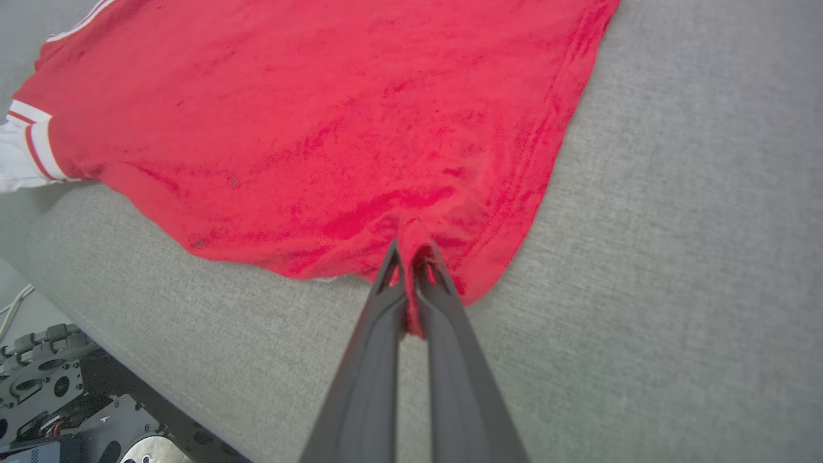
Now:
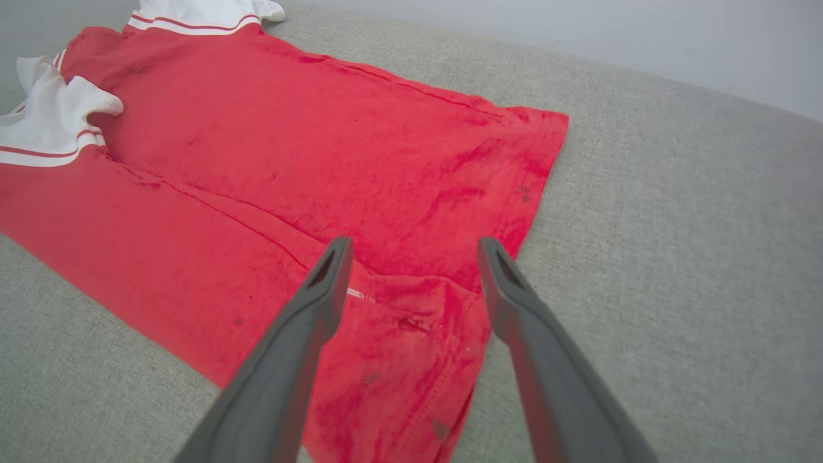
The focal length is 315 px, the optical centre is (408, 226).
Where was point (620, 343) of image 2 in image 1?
[714, 90]
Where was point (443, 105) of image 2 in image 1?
out of view
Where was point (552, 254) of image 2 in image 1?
[641, 28]
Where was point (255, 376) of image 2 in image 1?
on the gripper
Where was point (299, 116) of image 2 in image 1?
out of view
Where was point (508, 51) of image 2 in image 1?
out of view
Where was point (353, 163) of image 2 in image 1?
out of view
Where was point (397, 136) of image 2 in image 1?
out of view
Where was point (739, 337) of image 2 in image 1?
out of view
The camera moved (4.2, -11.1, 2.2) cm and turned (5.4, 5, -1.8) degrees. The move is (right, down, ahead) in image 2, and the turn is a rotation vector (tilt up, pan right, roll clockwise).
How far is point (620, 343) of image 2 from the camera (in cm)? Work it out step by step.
Match in image 1: (714, 90)
Lens distortion: too large to triangulate
Depth: about 15.6 cm
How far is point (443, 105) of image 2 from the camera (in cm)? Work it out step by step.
Match in image 1: out of view, so can't triangulate
Depth: about 23.9 cm
